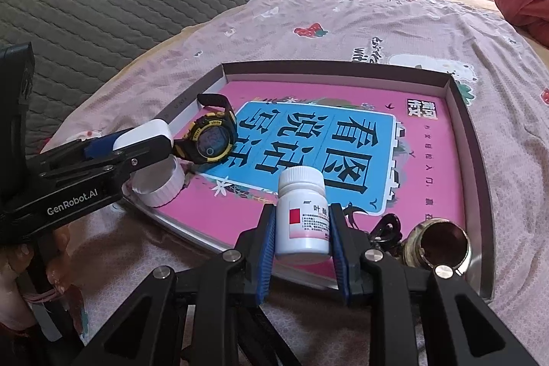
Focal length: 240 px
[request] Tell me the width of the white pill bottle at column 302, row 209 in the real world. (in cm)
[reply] approximately 2.4 centimeters
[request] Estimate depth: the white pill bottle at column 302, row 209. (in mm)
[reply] approximately 104 millimeters
